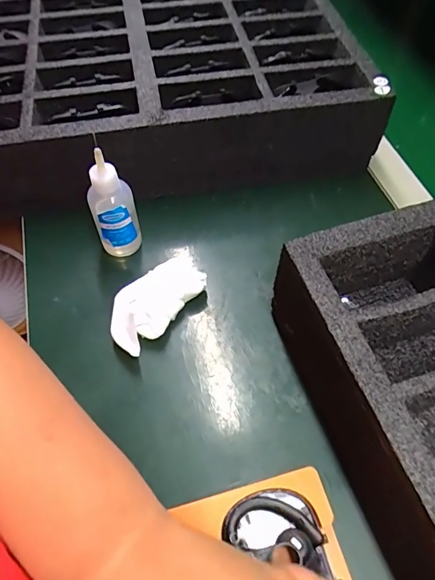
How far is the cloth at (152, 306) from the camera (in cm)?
33.9
